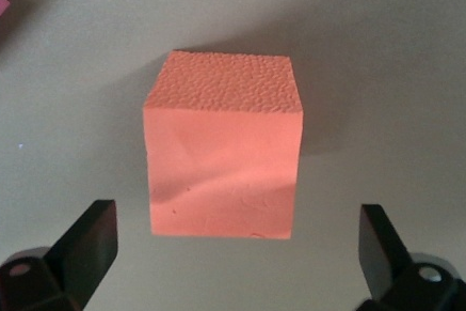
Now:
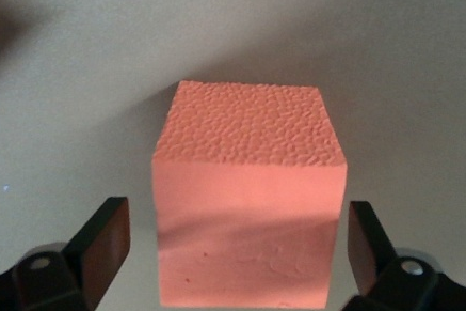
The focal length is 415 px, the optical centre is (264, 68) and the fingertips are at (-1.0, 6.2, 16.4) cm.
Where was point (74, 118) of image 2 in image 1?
[79, 83]
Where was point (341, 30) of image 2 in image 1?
[323, 11]
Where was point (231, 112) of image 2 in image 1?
[212, 74]
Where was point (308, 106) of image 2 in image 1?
[278, 70]
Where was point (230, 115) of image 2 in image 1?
[211, 76]
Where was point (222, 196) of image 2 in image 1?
[200, 138]
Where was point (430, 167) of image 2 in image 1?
[390, 129]
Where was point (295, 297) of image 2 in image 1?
[264, 228]
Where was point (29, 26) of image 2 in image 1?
[41, 3]
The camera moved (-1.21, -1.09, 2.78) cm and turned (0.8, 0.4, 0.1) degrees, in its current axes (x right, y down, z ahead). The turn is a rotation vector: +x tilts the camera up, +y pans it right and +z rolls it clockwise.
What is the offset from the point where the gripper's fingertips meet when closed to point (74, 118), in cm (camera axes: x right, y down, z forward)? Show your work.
Same point in image 1: (79, 83)
Lens distortion: small
Corrected for the turn = (79, 83) rotated by (-0.8, -0.4, -0.1) degrees = (75, 89)
Shift in y = 89 - 118 = -29 px
Pixels from centre = 89 - 68 = 21 px
Depth = (focal length * move down - pixels from centre * move ahead) / shift = (415 * (-1.09) - 21 * 2.78) / (-29) = (-452.35 - 58.38) / (-29) = -510.73 / (-29) = 17.6 cm
Right of the camera = (x - centre x) * depth / focal length = (74 - 264) * 17.6 / 415 = -8.1 cm
Down from the camera = (y - centre y) * depth / focal length = (118 - 68) * 17.6 / 415 = 2.1 cm
From the fingertips = (right, down, depth) - fingertips = (-8.1, 2.1, 17.6) - (-1.0, 6.2, 16.4) = (-7.1, -4.1, 1.2) cm
Between the fingers? no
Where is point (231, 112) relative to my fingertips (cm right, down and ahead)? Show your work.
Same point in image 1: (212, 74)
Lens distortion: small
Corrected for the turn = (212, 74) rotated by (-0.8, -0.4, -0.1) degrees = (209, 80)
Shift in y = 80 - 112 = -32 px
Pixels from centre = 80 - 68 = 12 px
Depth = (focal length * move down - pixels from centre * move ahead) / shift = (415 * (-1.09) - 12 * 2.78) / (-32) = (-452.35 - 33.36) / (-32) = -485.71 / (-32) = 15.2 cm
Right of the camera = (x - centre x) * depth / focal length = (231 - 264) * 15.2 / 415 = -1.2 cm
Down from the camera = (y - centre y) * depth / focal length = (112 - 68) * 15.2 / 415 = 1.6 cm
From the fingertips = (right, down, depth) - fingertips = (-1.2, 1.6, 15.2) - (-1.0, 6.2, 16.4) = (-0.2, -4.6, -1.2) cm
Between the fingers? no
